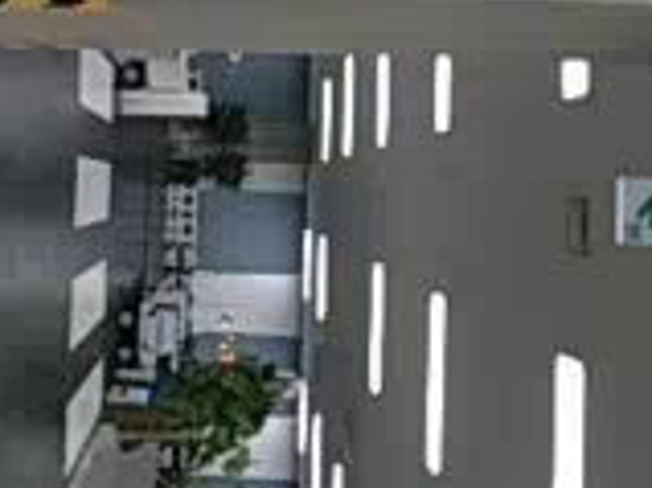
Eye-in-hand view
Q1. distance from camera to point column 264, row 26, in feet? Number only.
A1. 7.8

Q2. Which object has the greater depth, point column 334, row 330 or point column 543, row 416?
A2. point column 334, row 330

Q3. How far into the scene is point column 34, row 305, counting from the camera, in feet? Number only.
A3. 17.4

Q4. Point column 449, row 477 vs point column 272, row 244: is the first one nearer the camera? Reply YES or NO.
A4. YES

Q5. So how far away from us is point column 75, row 334 in this picture, in feet? Number only.
A5. 22.5

Q6. Point column 272, row 244 to point column 34, row 305, how far, in feet? Number only.
A6. 18.4

